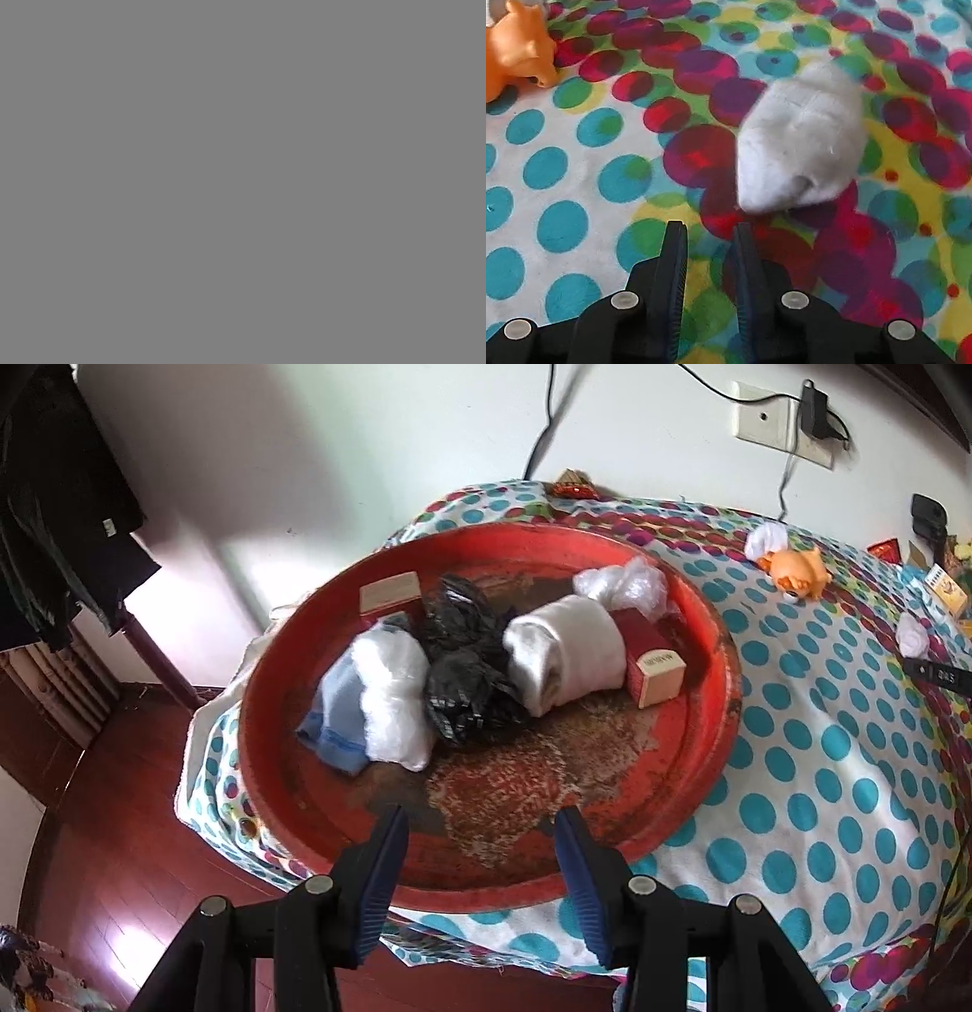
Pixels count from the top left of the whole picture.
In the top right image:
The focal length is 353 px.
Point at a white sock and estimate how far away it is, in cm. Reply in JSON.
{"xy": [796, 144], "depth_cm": 11.8}
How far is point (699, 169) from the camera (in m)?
0.152
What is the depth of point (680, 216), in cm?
14.0
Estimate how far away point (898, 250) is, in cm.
12.2
